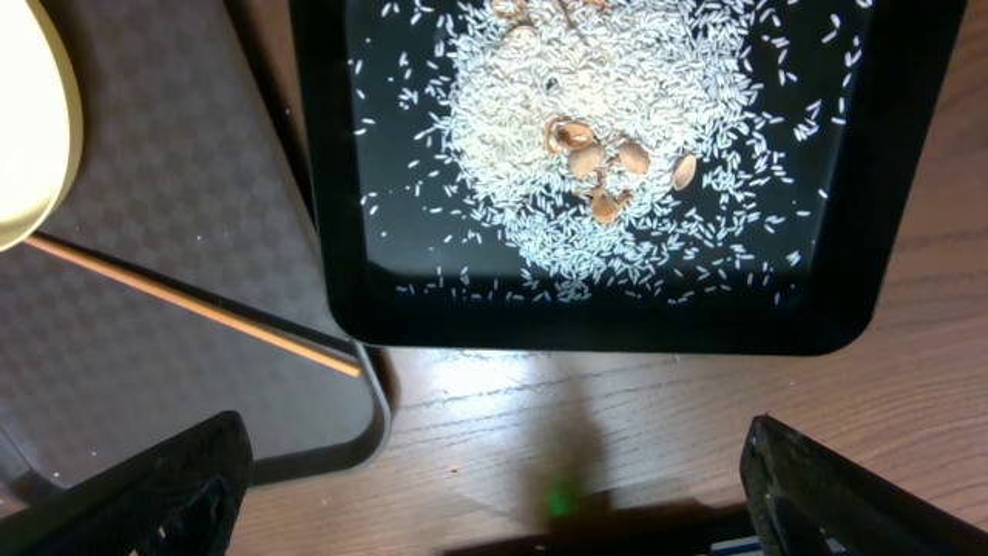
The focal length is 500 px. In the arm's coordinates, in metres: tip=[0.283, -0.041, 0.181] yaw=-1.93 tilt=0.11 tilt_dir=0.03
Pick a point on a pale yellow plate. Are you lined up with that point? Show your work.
Pale yellow plate: at (39, 87)
Spot straight below the gripper: (506, 227)
Gap right in the picture: about -0.250 m
Gap up in the picture: about 0.073 m
Picture right, in the arm's axes = (cos(yaw), sin(yaw)) = (cos(-1.93), sin(-1.93)) = (-0.352, -0.936)
Picture up, in the arm's axes = (-sin(yaw), cos(yaw)) = (0.936, -0.352)
Move = gap right * picture right + gap up * picture up = -0.250 * (-0.352, -0.936) + 0.073 * (0.936, -0.352) = (0.156, 0.208) m
New position = tip + move = (0.283, -0.041) + (0.156, 0.208) = (0.439, 0.167) m
Length of the move = sqrt(0.156^2 + 0.208^2) = 0.260 m
Lined up (within 0.02 m)? 0.260 >= 0.02, so no
